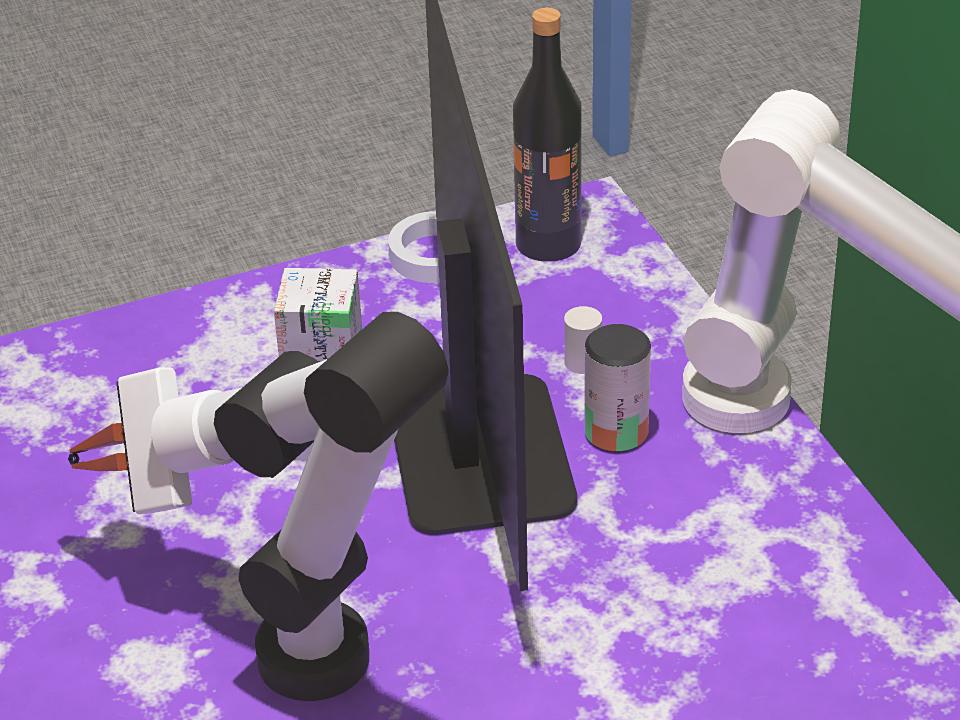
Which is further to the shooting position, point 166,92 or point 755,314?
point 166,92

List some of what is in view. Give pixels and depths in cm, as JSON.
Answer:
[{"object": "bottle", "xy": [547, 151], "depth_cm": 236.8}, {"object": "can", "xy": [617, 387], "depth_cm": 215.0}]

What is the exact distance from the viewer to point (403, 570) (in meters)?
2.087

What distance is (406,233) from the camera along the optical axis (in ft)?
8.148

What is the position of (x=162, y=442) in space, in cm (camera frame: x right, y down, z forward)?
(-28.6, 7.4, 194.3)

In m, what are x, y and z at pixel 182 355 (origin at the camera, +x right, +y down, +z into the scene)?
(-0.325, -0.005, 2.351)

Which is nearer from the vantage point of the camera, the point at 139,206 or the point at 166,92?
the point at 139,206

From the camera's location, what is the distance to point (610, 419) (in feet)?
7.147

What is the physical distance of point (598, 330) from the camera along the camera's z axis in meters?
2.170

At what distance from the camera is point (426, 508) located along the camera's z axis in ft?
7.018

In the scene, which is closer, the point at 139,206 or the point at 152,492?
the point at 152,492

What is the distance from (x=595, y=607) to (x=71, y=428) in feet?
1.982

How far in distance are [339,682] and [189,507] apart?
30.5cm

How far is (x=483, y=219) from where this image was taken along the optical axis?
189.0 centimetres

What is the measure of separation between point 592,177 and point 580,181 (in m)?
1.421

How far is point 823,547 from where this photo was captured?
2.096 m

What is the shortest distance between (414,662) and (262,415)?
0.983 feet

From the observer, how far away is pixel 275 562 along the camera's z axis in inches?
73.76
